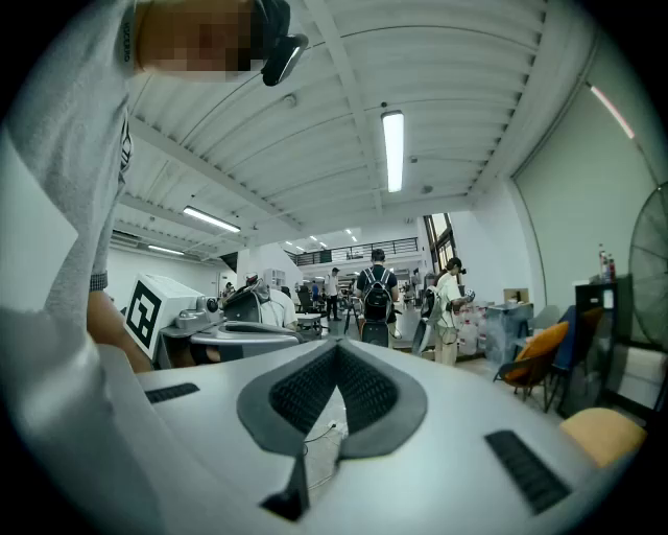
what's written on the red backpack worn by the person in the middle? The backpack is black, not red, and no writing on it is readable.
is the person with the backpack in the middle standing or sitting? Standing
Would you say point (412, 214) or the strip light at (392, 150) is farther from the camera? point (412, 214)
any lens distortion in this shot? Yes, strong fisheye with dark corners
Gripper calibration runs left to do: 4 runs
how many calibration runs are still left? There are 4 runs left.
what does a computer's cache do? It keeps frequently used data close at hand so it can be accessed faster.
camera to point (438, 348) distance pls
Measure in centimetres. 166
